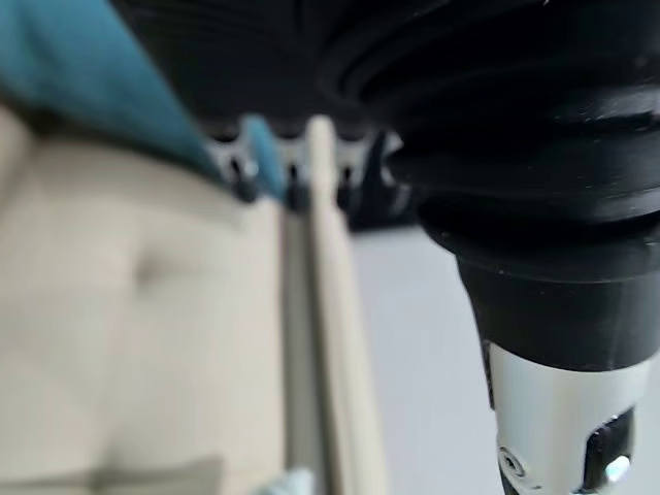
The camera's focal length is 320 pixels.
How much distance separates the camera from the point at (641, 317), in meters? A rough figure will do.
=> 0.08 meters.
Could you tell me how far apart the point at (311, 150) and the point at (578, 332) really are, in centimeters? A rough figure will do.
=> 12 centimeters.
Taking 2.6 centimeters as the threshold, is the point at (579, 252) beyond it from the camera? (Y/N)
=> Y.
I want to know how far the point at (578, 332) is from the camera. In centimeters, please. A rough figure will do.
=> 8 centimeters.
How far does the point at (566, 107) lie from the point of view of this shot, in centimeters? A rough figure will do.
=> 5 centimeters.
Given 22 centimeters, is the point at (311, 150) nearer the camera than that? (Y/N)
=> Y.
